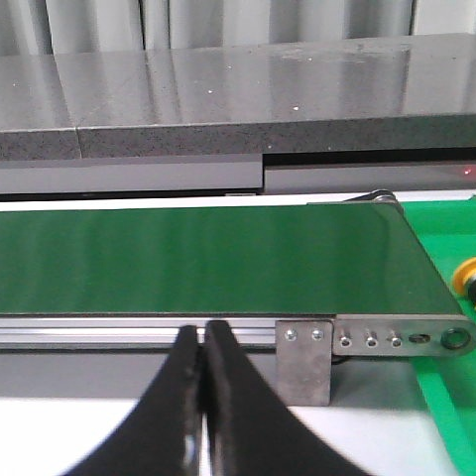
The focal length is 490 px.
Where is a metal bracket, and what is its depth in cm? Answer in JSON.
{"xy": [302, 341], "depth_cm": 29.6}
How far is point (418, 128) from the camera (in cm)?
54.5
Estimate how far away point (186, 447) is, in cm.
6.7
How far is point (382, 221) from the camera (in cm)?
38.7
